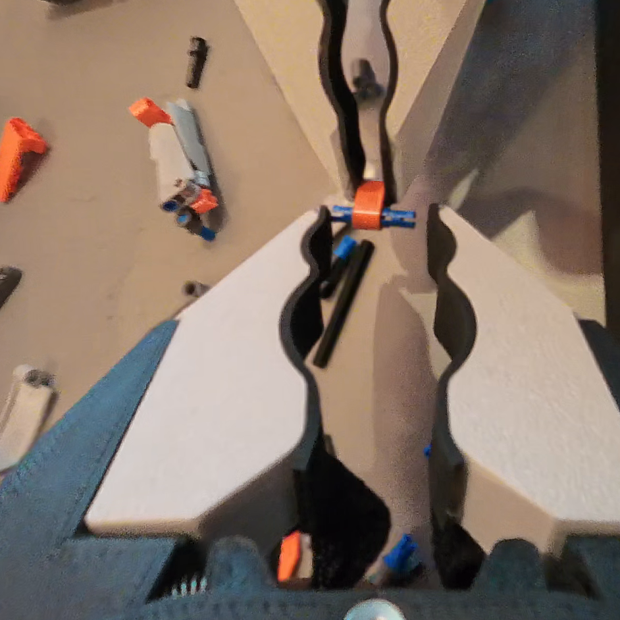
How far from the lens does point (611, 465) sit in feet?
0.216

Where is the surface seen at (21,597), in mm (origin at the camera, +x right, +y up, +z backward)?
(-29, -30, -63)

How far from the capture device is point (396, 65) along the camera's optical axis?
0.120 m

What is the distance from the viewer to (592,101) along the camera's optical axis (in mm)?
156

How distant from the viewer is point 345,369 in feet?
0.595

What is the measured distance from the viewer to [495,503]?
2.60 inches

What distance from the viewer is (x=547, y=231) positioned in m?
0.156

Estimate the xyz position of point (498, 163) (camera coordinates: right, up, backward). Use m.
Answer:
(0.065, 0.050, -0.169)

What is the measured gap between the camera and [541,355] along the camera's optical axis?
82mm

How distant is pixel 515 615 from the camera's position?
0.051 meters

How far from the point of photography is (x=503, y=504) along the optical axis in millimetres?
65
